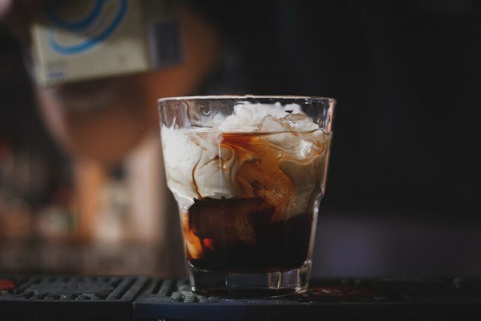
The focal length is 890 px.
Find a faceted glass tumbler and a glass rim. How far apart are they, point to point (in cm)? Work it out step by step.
Faceted glass tumbler: pixel (247, 187), depth ≈ 44.5 cm
Glass rim: pixel (243, 98), depth ≈ 44.2 cm
Difference in the image plane ≈ 4.5 cm
Depth difference = 44.5 - 44.2 = 0.3 cm
Total distance = √(difference in the image plane² + depth difference²) = √(4.5² + 0.3²) = 4.5 cm
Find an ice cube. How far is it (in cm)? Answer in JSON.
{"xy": [298, 122], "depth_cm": 44.9}
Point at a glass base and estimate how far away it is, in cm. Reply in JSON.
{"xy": [249, 283], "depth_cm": 44.9}
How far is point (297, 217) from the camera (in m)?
0.46
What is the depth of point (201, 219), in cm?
46.2
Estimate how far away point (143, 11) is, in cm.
58.1
